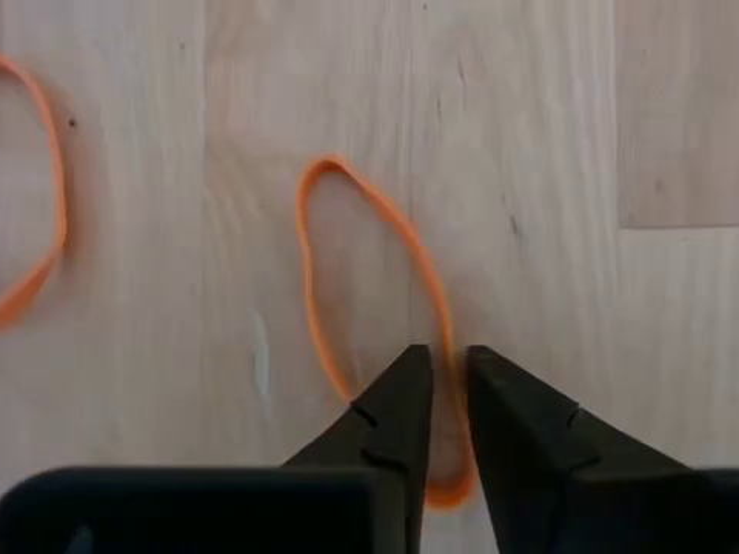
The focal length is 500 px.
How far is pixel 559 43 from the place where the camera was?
0.10 metres

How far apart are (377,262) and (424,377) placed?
0.03 metres

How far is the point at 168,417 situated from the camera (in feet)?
0.35

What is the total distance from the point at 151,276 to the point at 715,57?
0.418 ft

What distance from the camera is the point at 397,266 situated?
0.10 metres

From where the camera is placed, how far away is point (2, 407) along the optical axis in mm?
109

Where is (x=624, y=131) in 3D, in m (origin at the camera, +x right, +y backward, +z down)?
(0.054, -0.101, -0.031)

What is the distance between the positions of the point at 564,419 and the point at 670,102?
0.245ft

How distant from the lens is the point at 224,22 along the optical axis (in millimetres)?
106

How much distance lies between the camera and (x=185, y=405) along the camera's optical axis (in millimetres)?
106

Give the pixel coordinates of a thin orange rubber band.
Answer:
(365, 300)

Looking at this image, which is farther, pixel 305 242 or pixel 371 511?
pixel 305 242

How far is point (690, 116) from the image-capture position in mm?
100

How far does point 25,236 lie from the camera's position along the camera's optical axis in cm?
10.8

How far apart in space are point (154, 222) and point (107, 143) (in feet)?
0.06

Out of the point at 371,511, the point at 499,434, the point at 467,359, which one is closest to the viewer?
the point at 371,511

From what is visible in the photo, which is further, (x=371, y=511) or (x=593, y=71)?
(x=593, y=71)

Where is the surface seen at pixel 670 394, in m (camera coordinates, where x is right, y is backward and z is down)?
(0.062, -0.098, 0.024)
